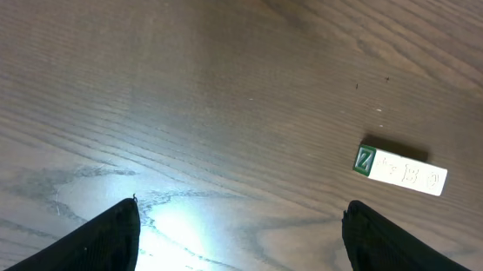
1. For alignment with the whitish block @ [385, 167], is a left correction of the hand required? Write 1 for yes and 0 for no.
0
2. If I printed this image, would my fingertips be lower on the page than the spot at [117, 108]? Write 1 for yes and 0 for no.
1
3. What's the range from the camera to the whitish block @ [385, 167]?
28.1 cm
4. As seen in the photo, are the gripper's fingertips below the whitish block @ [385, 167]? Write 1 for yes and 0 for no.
1
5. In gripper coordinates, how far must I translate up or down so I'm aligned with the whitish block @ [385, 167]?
down: 9.8 cm
